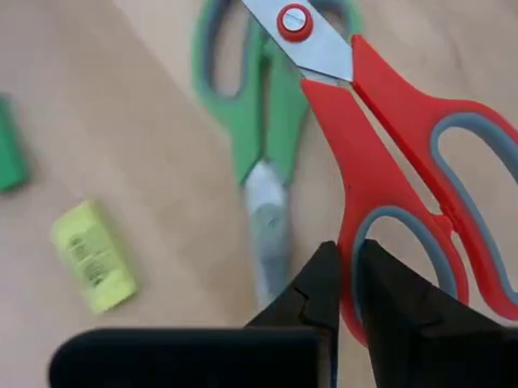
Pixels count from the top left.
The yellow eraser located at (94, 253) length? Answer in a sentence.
The maximum extent of the yellow eraser located at (94, 253) is roughly 4.9 cm.
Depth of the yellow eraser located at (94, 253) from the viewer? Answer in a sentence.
Looking through the camera, the yellow eraser located at (94, 253) is about 15.6 cm away.
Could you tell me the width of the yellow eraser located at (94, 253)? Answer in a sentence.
Measured across, the yellow eraser located at (94, 253) comes to 2.6 cm.
